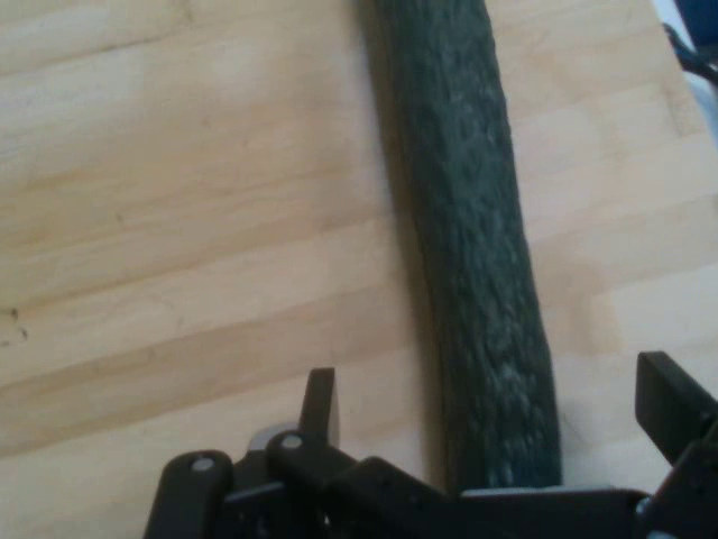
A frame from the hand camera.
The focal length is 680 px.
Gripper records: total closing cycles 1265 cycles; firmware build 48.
<question>distance from camera to the board located at [169, 224] in millimetres? Just the number.</question>
<answer>245</answer>
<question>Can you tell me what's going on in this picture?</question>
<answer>A long, dark green, bumpy object that looks like a cucumber lies on a pale wooden surface, with black gripper parts at the bottom edge.</answer>
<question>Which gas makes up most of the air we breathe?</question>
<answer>Nitrogen</answer>
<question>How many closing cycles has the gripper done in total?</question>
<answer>The gripper has done 1265 closing cycles.</answer>
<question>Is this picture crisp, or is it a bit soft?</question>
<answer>A bit soft and grainy</answer>
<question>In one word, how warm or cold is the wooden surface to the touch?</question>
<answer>Unknown; the photo can't show its temperature.</answer>
<question>Measured from the camera, is the spot at pixel [287, 145] farther than the cucumber located at [471, 224]? True or false?</question>
<answer>True</answer>
